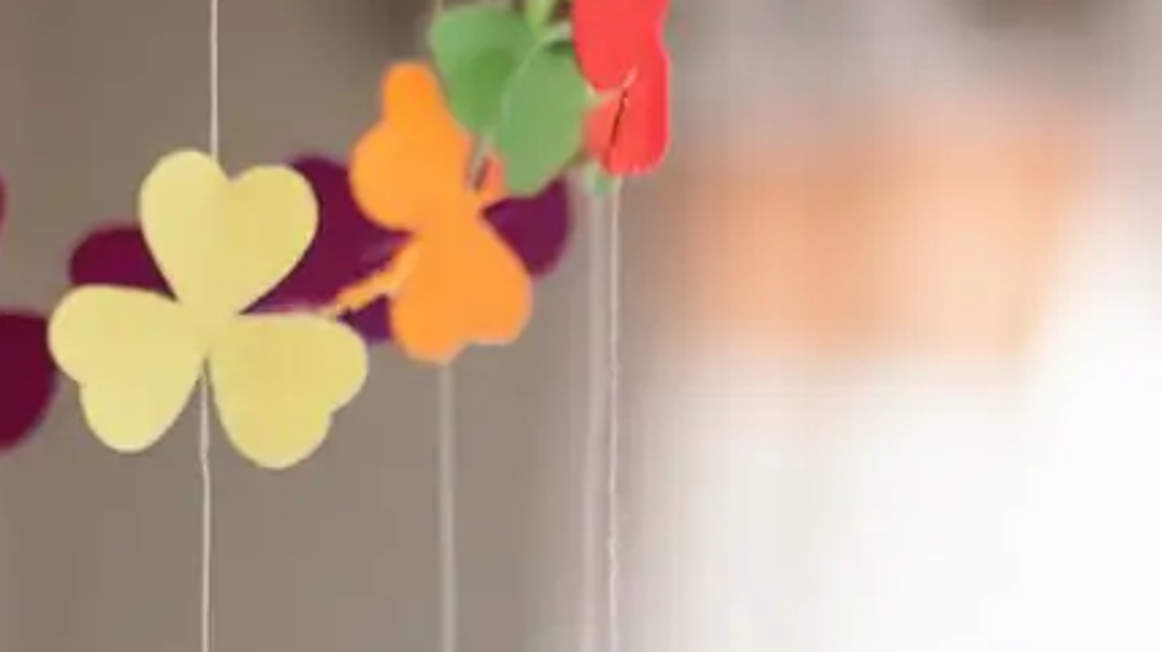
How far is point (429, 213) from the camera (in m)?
1.83
